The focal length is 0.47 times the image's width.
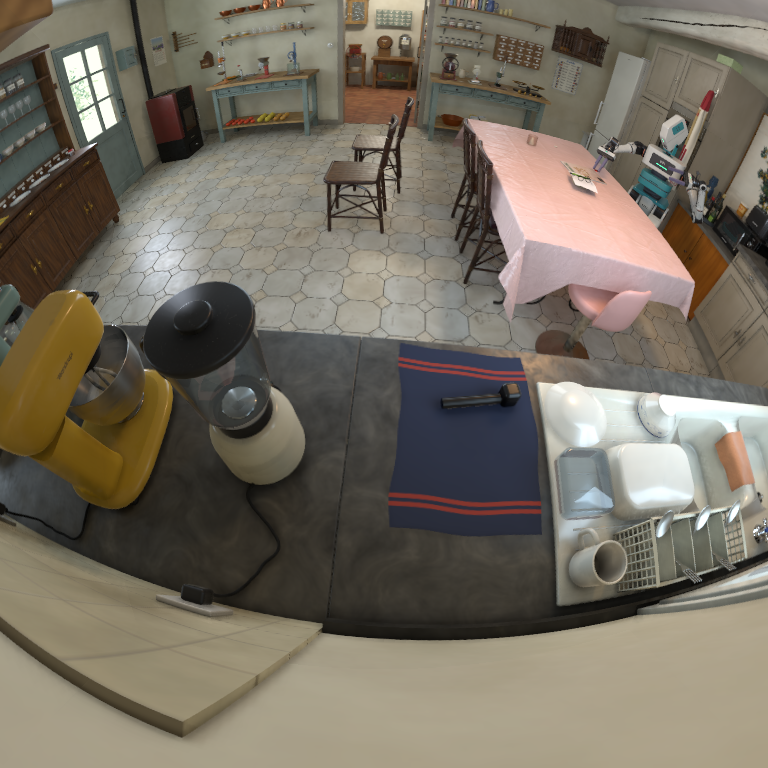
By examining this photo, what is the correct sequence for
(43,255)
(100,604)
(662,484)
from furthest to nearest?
(43,255), (662,484), (100,604)

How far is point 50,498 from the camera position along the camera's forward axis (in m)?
0.571

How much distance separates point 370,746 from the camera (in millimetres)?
100

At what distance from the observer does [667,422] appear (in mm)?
692

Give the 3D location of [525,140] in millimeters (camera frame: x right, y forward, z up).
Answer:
(1086, 2206, 1870)

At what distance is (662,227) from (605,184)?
1318 mm

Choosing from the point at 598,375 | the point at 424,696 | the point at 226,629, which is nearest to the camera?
the point at 424,696

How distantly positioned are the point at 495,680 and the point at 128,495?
0.706 meters

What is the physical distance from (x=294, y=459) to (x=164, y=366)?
34.0 centimetres

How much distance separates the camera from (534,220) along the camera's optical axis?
4.840 ft

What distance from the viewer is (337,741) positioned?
0.335 feet

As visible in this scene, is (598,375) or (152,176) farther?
(152,176)

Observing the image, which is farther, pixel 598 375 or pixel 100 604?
pixel 598 375

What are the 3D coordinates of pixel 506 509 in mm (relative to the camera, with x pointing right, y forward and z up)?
(235, 642, -241)

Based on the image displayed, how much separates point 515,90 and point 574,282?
349.1 cm

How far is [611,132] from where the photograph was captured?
2918 mm

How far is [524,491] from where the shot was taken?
0.662 metres

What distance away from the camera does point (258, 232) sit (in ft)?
8.419

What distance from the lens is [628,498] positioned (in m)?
0.585

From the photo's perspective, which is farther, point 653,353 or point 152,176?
point 152,176

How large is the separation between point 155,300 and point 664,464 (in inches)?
110.13

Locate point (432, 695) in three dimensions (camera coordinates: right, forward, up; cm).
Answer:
(3.3, 18.0, -21.0)

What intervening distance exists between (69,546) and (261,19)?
549.1cm
